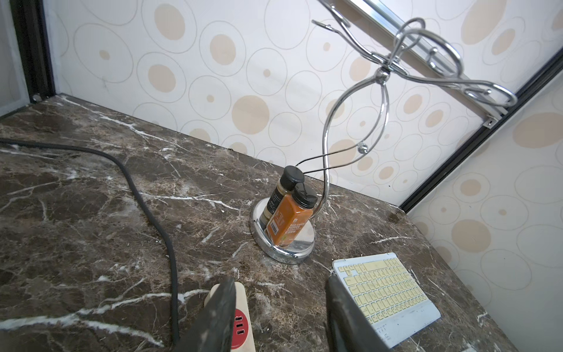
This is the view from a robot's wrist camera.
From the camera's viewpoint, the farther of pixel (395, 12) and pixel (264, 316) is pixel (395, 12).
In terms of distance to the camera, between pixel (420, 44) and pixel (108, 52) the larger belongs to pixel (420, 44).
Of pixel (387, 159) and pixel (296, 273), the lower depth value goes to pixel (296, 273).
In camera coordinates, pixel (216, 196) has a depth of 41 cm.
